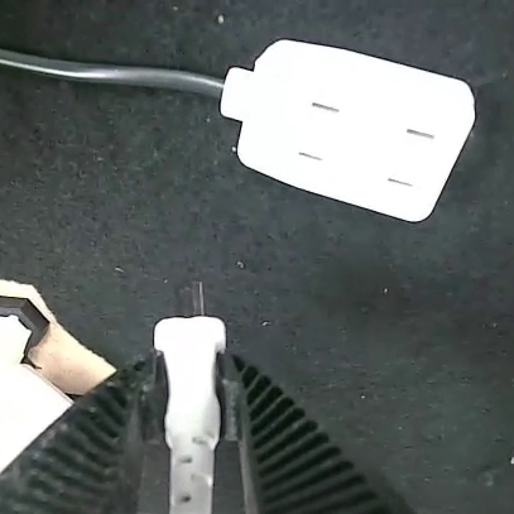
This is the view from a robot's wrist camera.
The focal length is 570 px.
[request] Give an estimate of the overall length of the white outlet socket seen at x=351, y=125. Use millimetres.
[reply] 58 millimetres
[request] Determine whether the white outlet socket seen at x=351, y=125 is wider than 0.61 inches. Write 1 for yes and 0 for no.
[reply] 1
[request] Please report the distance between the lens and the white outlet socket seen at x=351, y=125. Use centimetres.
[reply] 13.6 centimetres
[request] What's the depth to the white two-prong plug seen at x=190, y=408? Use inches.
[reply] 5.1 inches
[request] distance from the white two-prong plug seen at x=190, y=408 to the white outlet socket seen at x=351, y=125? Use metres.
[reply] 0.076 metres
